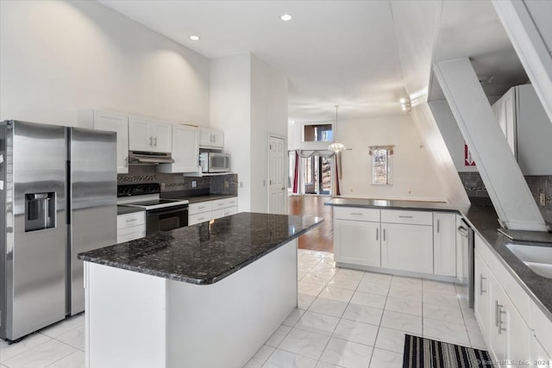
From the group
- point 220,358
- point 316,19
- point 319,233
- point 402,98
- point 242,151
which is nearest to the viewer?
point 220,358

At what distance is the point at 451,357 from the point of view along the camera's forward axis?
2.17m

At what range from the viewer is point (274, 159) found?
5.72 meters

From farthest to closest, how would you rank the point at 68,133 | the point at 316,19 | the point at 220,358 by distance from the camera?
the point at 316,19 > the point at 68,133 > the point at 220,358

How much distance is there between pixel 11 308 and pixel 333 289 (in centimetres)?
295

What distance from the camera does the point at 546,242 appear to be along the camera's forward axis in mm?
2033

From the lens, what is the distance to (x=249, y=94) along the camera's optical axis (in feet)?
16.1

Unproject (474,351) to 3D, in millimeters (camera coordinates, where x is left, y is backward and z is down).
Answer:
(-1480, -2234, 1246)

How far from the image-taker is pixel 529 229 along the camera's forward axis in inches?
96.3

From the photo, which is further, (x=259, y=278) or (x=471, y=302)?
(x=471, y=302)

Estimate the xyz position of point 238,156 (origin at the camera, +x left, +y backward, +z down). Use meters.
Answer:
(0.63, -5.03, -0.46)

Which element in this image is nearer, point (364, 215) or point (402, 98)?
point (364, 215)

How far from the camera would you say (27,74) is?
289 cm

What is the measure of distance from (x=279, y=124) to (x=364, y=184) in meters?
6.31

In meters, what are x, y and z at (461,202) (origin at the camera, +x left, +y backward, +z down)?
(-2.80, -4.52, 0.27)

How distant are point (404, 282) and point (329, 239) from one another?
7.30 feet

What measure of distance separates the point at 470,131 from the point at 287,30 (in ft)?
9.05

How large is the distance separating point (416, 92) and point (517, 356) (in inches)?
148

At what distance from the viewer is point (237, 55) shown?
5.00 m

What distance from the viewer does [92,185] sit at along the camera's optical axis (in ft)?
9.34

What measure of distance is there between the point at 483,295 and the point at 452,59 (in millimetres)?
1887

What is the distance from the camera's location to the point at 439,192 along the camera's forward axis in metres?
10.2

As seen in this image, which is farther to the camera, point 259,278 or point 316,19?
point 316,19
